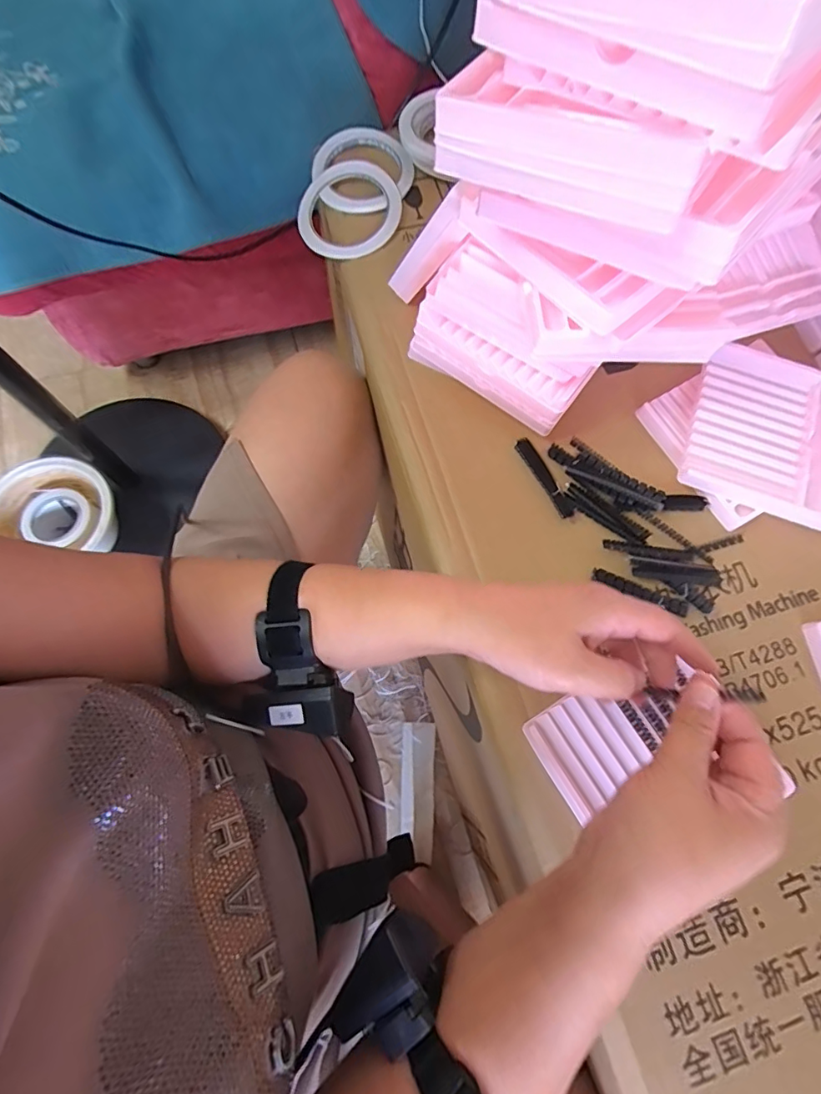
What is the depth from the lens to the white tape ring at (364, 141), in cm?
50.3
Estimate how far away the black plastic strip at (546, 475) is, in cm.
42.2
